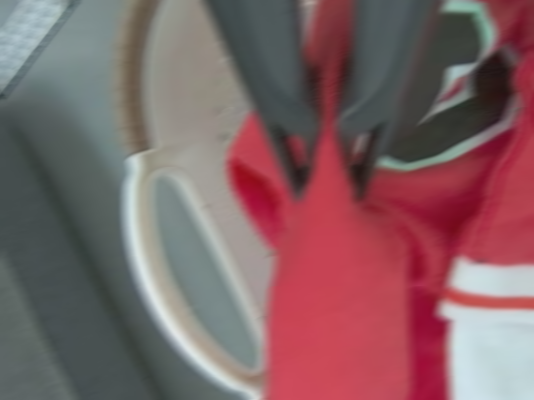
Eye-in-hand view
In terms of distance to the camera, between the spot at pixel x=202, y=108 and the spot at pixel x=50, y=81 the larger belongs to the spot at pixel x=50, y=81.
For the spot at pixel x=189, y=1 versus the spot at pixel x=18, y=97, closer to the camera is the spot at pixel x=189, y=1.
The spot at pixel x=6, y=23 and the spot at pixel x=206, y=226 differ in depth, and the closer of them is the spot at pixel x=206, y=226.
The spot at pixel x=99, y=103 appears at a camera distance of 43.2 centimeters.
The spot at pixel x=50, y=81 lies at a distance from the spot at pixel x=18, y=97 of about 5.3 centimeters.
